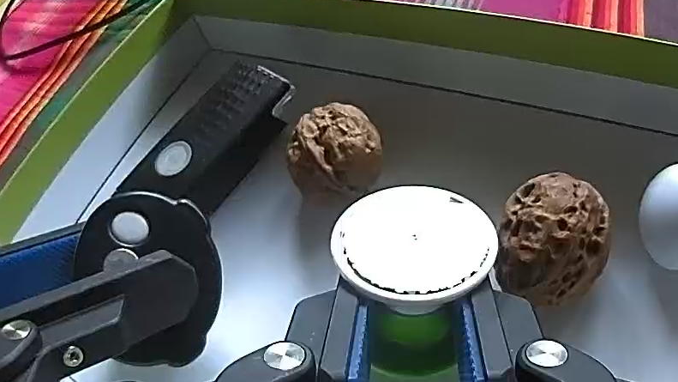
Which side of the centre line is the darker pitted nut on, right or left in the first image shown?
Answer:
Right.
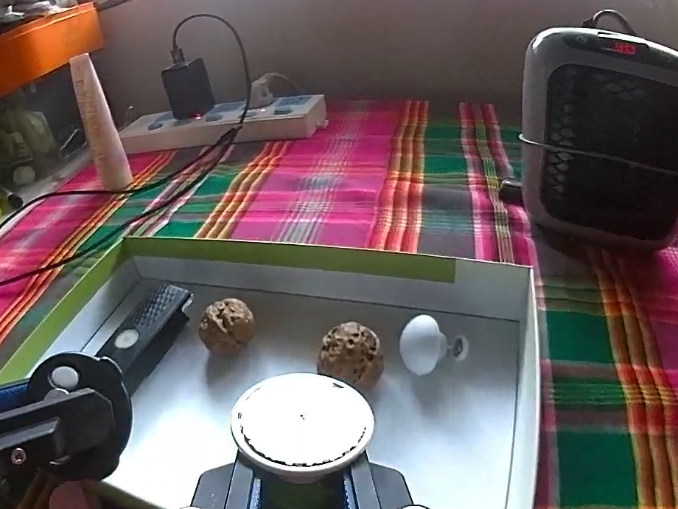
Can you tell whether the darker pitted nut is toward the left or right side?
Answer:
Left.
